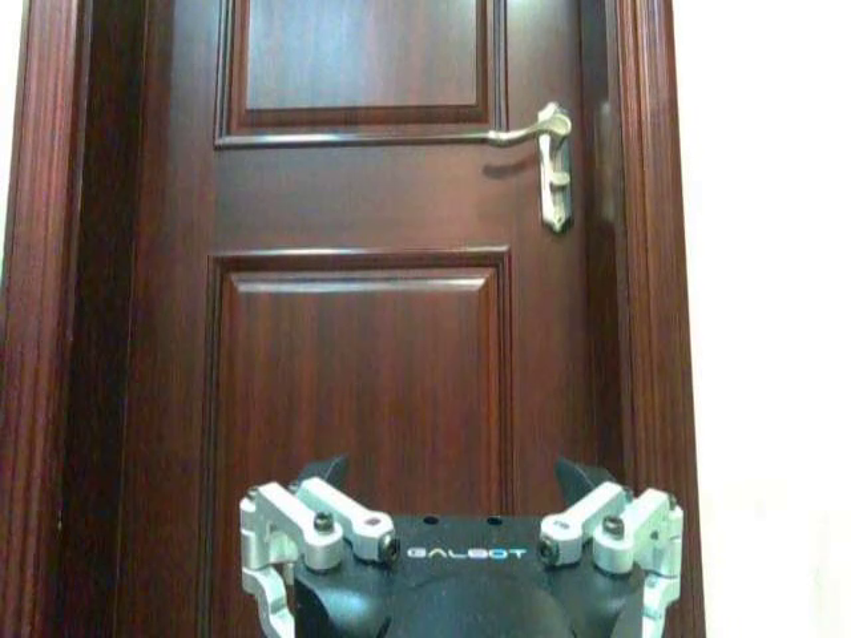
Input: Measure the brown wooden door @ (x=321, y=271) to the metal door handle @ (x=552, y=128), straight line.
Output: 0.371 m
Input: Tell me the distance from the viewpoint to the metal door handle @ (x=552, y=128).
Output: 0.616 m
